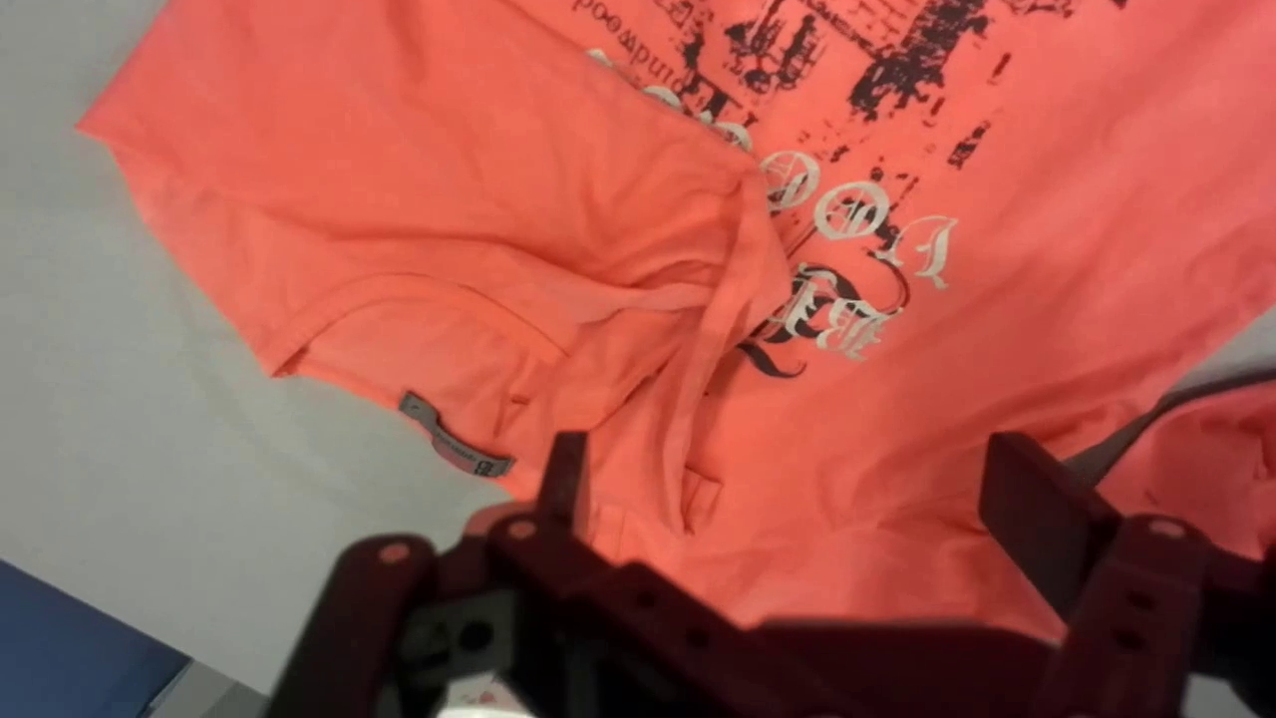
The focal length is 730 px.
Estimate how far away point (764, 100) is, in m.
0.260
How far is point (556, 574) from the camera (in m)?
0.102
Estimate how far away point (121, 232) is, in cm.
35.9
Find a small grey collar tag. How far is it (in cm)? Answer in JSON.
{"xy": [476, 462], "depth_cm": 35.7}
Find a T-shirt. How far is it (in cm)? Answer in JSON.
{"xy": [472, 237], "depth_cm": 30.5}
